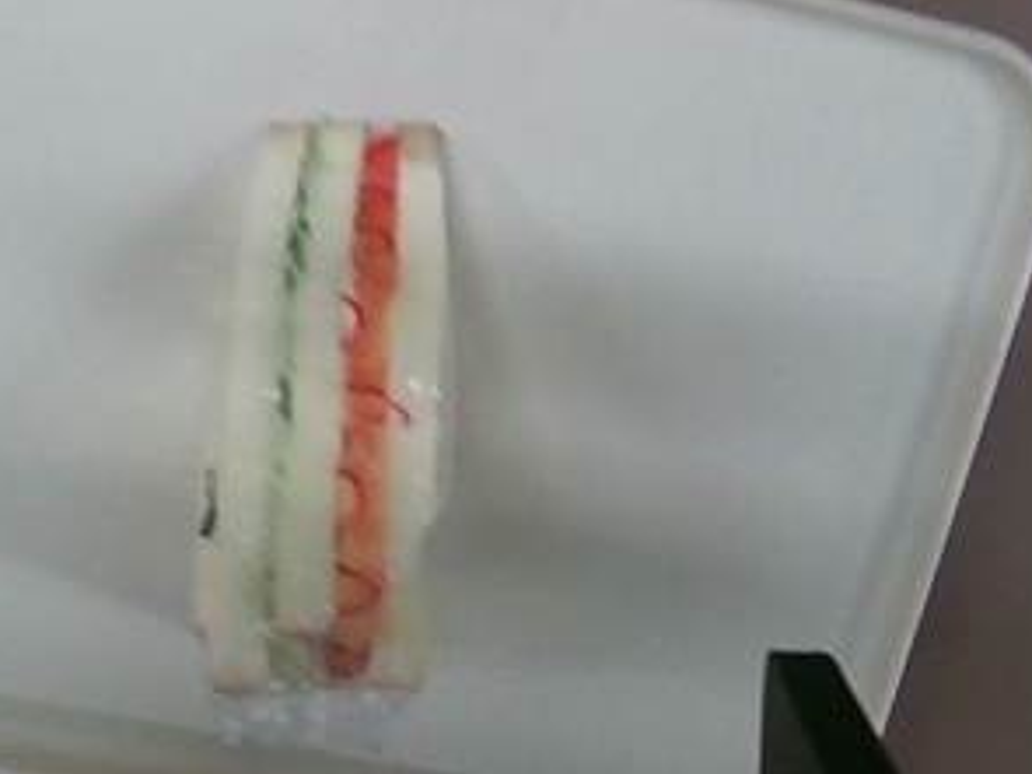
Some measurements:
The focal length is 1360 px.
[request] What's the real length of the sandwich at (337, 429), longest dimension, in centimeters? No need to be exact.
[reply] Approx. 14 centimeters.
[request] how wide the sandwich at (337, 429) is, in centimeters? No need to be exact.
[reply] Approx. 5 centimeters.
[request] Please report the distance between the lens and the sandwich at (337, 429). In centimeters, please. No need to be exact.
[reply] Approx. 31 centimeters.
